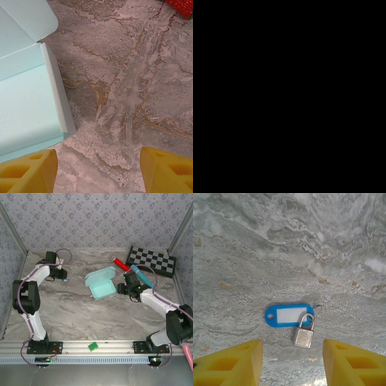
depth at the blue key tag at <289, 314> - 15.6 cm.
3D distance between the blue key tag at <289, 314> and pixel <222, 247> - 9.2 cm.
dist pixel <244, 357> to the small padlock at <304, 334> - 9.3 cm.
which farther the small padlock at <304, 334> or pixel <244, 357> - The small padlock at <304, 334>.
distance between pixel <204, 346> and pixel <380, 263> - 19.8 cm.
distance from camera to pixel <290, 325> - 15.7 cm.
